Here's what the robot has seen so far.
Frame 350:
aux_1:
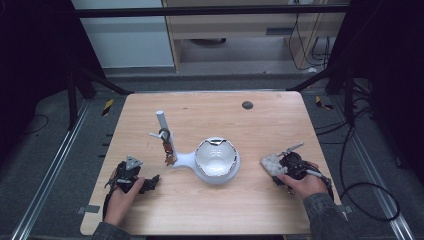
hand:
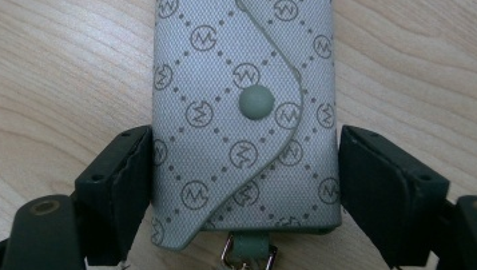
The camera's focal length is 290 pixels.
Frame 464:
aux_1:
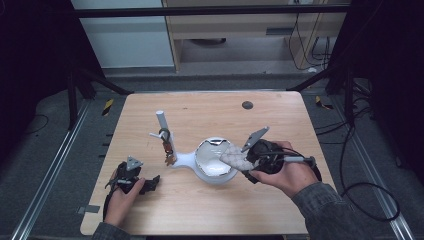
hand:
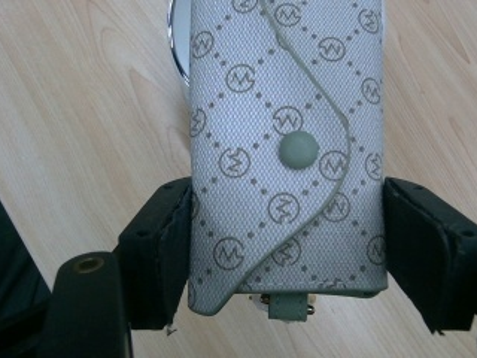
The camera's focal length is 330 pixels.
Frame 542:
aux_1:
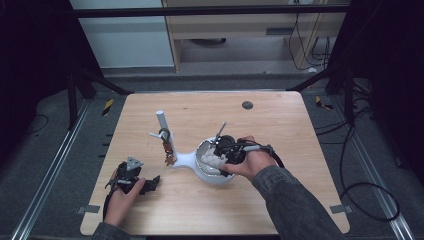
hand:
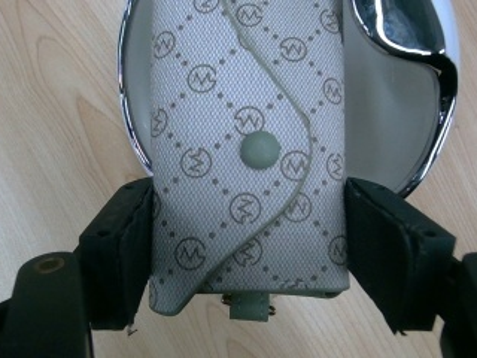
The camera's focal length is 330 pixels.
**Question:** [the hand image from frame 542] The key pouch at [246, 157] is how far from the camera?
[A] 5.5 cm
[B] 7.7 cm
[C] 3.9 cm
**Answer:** B

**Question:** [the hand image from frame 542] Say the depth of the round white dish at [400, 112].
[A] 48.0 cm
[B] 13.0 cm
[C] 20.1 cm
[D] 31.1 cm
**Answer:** B

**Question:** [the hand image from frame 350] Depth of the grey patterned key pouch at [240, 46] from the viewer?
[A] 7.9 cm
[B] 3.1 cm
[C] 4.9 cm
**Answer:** A

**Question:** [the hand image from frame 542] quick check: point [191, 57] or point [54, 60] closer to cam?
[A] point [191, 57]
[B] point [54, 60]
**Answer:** A

